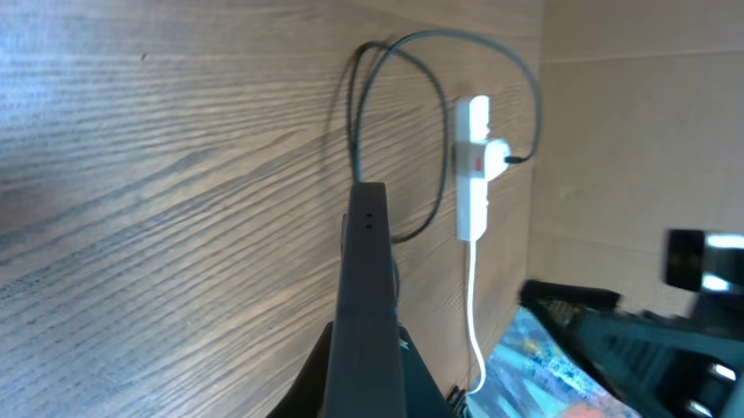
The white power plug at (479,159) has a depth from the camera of 49 cm.
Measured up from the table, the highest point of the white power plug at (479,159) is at 6 cm.
